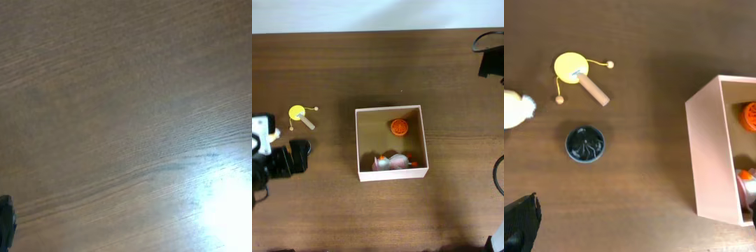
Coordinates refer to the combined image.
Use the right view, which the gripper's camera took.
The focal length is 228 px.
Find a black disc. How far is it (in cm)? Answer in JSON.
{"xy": [584, 143], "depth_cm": 30.7}
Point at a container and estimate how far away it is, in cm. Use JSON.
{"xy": [710, 161], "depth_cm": 31.5}
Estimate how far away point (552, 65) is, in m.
0.350
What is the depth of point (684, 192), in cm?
35.1
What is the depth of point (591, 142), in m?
0.310
